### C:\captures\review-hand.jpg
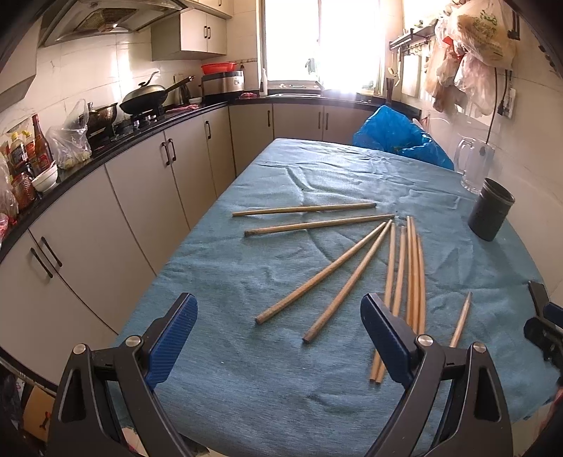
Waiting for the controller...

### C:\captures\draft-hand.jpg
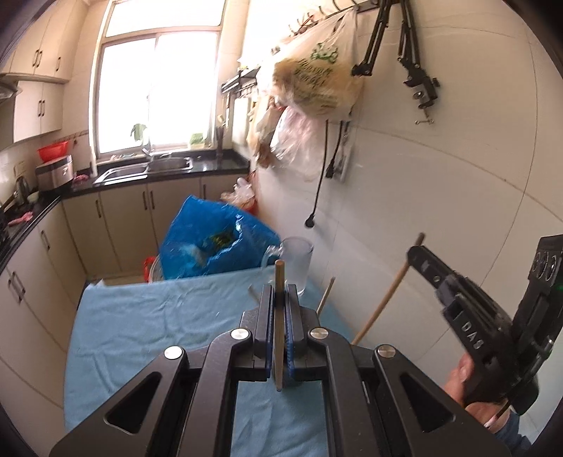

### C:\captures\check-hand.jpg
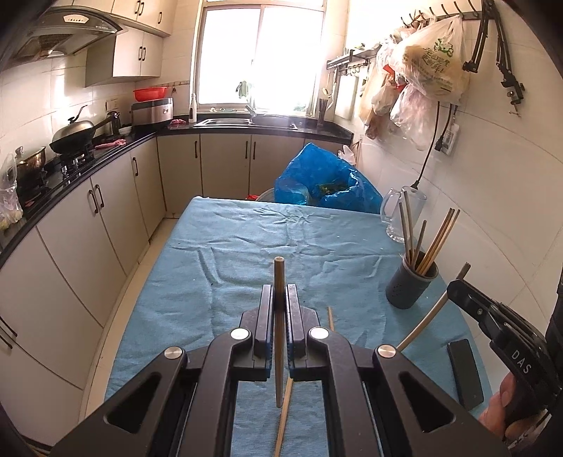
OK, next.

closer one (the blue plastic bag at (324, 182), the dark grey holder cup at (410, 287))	dark grey holder cup
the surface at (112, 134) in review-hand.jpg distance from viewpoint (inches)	29
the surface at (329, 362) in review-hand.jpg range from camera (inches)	6
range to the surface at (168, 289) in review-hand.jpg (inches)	8
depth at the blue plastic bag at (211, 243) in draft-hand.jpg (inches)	34
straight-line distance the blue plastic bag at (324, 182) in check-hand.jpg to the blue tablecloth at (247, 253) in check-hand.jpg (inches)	23
